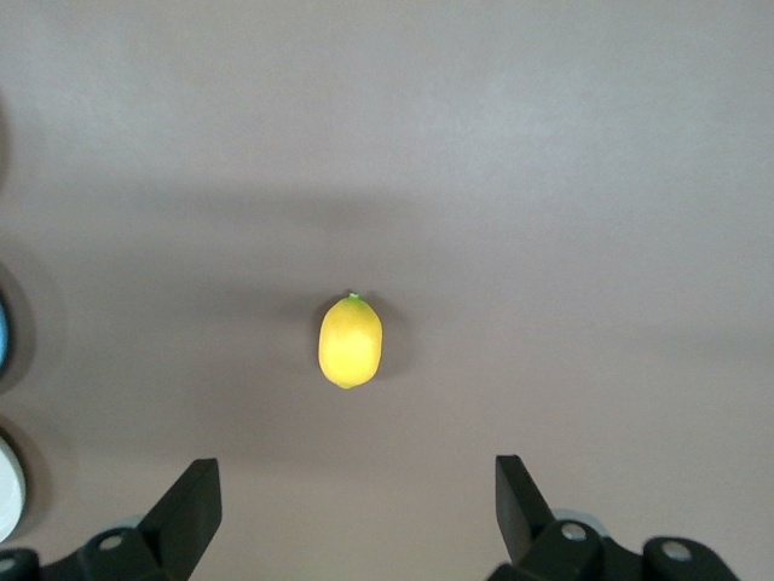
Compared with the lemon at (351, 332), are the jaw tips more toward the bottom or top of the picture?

bottom

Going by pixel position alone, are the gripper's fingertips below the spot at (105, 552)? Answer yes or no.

no

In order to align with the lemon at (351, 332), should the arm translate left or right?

left

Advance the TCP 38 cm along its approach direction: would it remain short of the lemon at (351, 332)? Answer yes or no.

no

